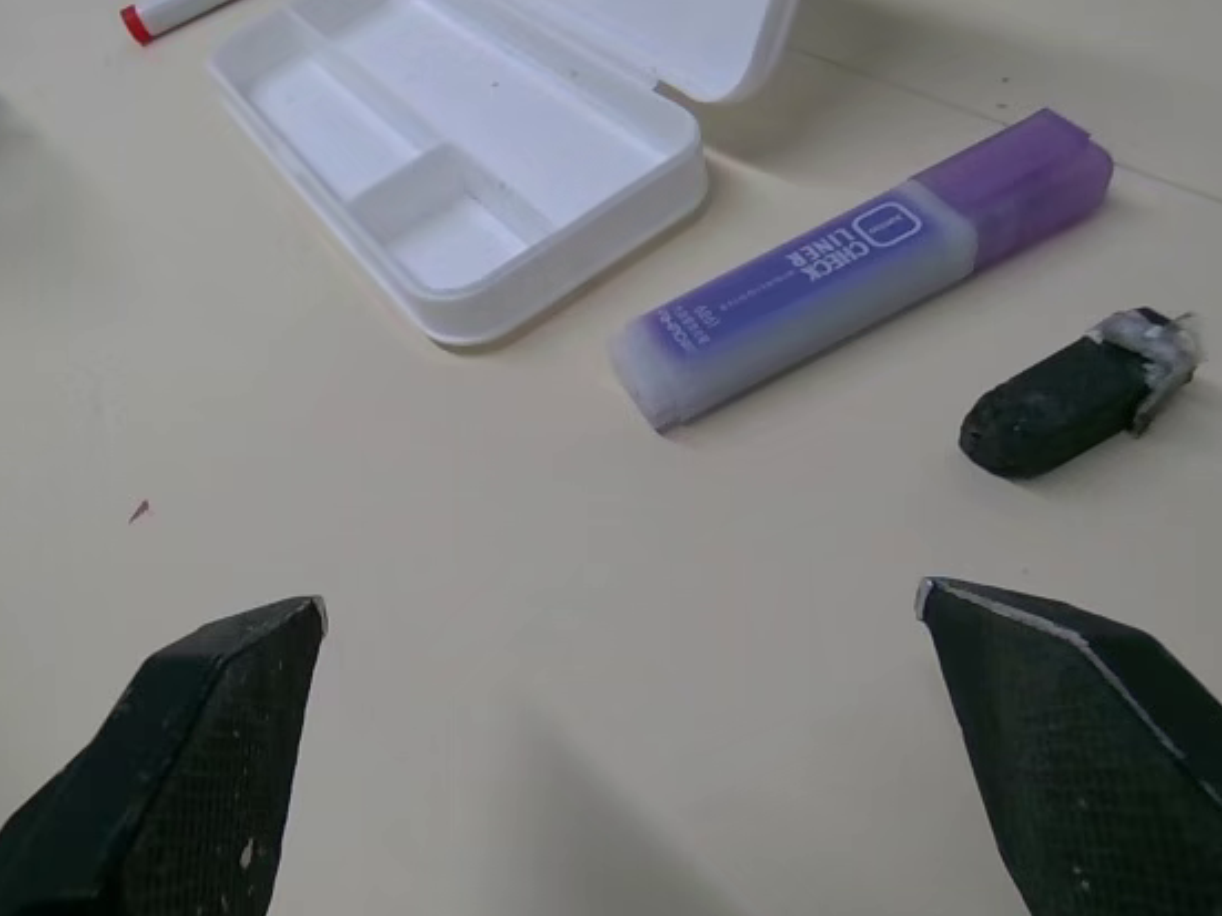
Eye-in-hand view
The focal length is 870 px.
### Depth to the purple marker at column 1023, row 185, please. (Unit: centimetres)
Approximately 18.8 cm

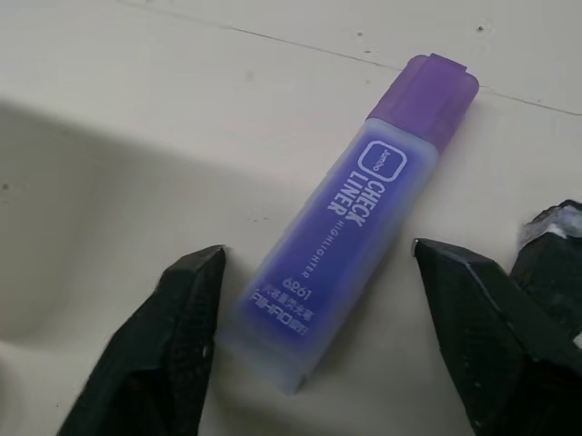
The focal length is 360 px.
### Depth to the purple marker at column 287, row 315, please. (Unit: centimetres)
Approximately 8.3 cm

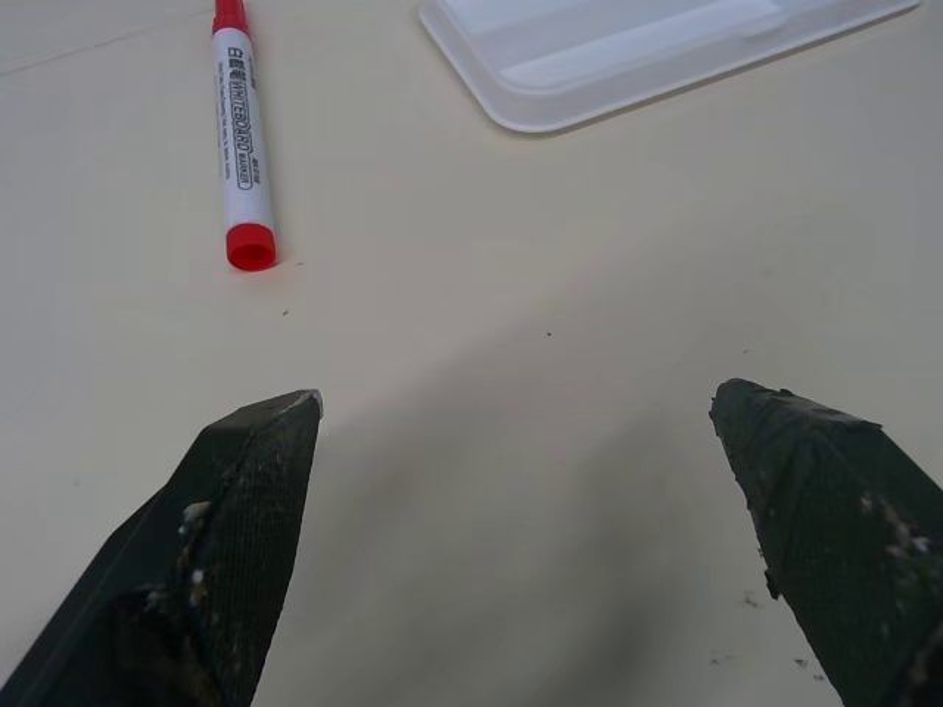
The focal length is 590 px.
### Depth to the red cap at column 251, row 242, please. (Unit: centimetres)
Approximately 16.5 cm

